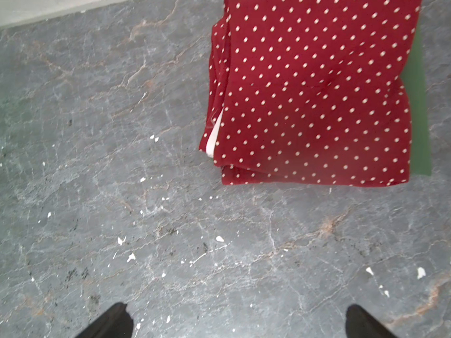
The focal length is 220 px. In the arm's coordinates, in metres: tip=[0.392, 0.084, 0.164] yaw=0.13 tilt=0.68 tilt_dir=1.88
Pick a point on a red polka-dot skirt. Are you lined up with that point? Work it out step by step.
Red polka-dot skirt: pixel (311, 93)
Going straight down, the gripper lands at: (260, 267)
Gap right in the image: about 0.053 m
Gap up in the image: about 0.155 m
Image right, in the arm's axes = (cos(yaw), sin(yaw)) = (cos(0.13), sin(0.13)) = (0.992, 0.130)
Image up, in the arm's axes = (-sin(yaw), cos(yaw)) = (-0.130, 0.992)
Move = gap right * image right + gap up * image up = 0.053 * (0.992, 0.130) + 0.155 * (-0.130, 0.992) = (0.032, 0.161) m
Target = tip + move = (0.392, 0.084) + (0.032, 0.161) = (0.424, 0.245) m
Length of the move = sqrt(0.032^2 + 0.161^2) = 0.164 m
Lined up (within 0.02 m)? 0.164 >= 0.02, so no
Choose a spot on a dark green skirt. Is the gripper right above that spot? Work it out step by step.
Dark green skirt: pixel (419, 103)
Going straight down, the gripper lands at: (260, 267)
Gap right in the image: about 0.177 m
Gap up in the image: about 0.167 m
Image right, in the arm's axes = (cos(yaw), sin(yaw)) = (cos(0.13), sin(0.13)) = (0.992, 0.130)
Image up, in the arm's axes = (-sin(yaw), cos(yaw)) = (-0.130, 0.992)
Move = gap right * image right + gap up * image up = 0.177 * (0.992, 0.130) + 0.167 * (-0.130, 0.992) = (0.154, 0.189) m
Target = tip + move = (0.392, 0.084) + (0.154, 0.189) = (0.546, 0.273) m
Length of the move = sqrt(0.154^2 + 0.189^2) = 0.244 m
Lined up (within 0.02 m)? 0.244 >= 0.02, so no
